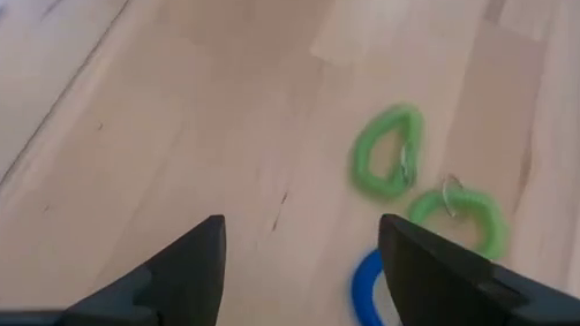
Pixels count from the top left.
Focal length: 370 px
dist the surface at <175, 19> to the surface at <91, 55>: 5.2 cm
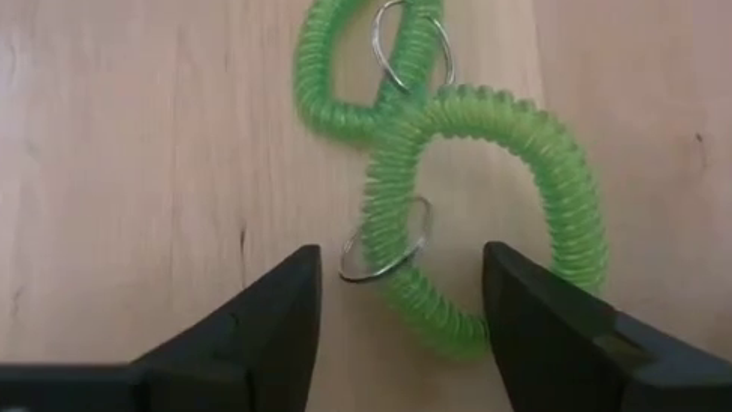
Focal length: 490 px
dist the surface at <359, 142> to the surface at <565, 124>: 4.2 cm
